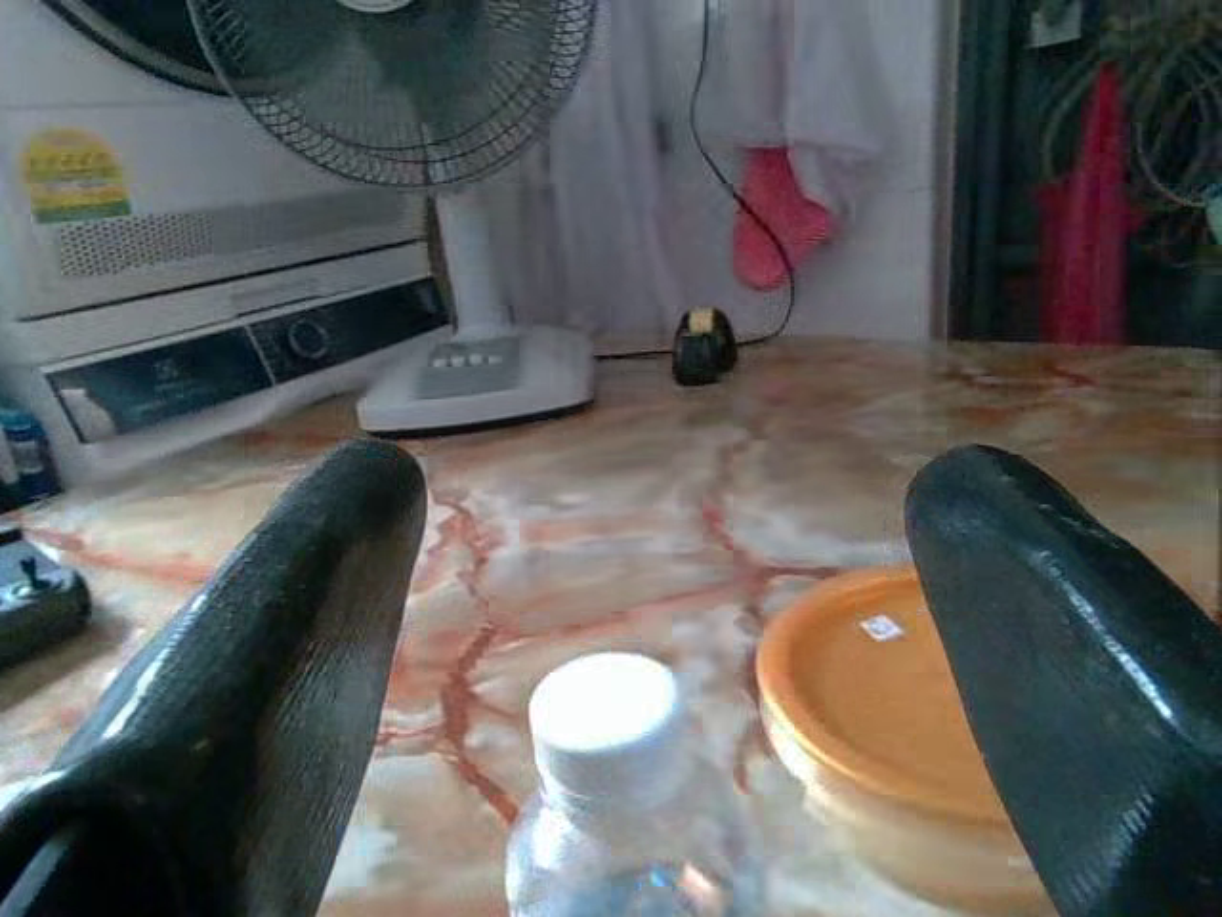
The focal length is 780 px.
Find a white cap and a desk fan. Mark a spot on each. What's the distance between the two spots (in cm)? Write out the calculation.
White cap: at (608, 726), depth ≈ 14.1 cm
Desk fan: at (405, 94), depth ≈ 71.8 cm
Offset in the image plane ≈ 42.7 cm
Depth offset = 71.8 - 14.1 = 57.7 cm
Total distance = sqrt(offset in the image plane^2 + depth offset^2) = sqrt(42.7^2 + 57.7^2) = 71.8 cm
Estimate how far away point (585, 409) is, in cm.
77.9
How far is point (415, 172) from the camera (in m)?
0.73
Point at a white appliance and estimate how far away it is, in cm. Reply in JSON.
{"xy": [201, 285], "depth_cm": 92.9}
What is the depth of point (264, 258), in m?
0.99
